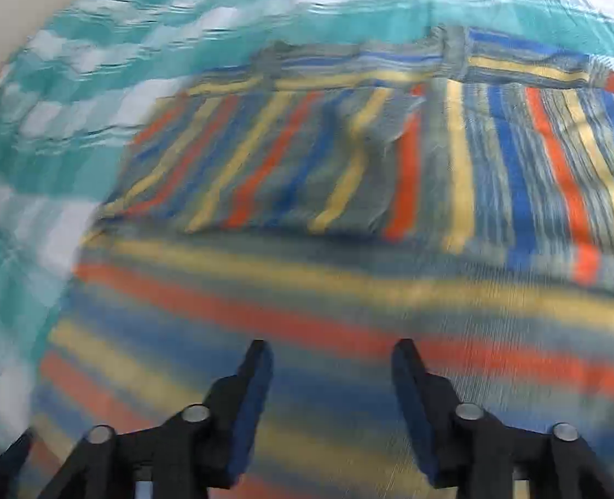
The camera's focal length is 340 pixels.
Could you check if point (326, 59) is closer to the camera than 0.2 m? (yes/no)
No.

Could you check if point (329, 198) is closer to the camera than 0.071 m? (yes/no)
No.

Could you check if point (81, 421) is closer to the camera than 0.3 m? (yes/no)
Yes.

